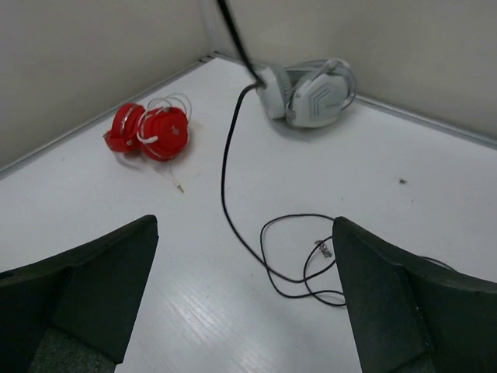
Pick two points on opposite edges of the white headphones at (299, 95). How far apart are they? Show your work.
Physical span ≈ 17.2 cm
Endpoints: (261, 100), (355, 88)
Span in the image = √((355 - 261)² + (100 - 88)²) = 95 px
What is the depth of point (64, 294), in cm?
7.8
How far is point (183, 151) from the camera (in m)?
0.557
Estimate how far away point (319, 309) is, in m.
0.339
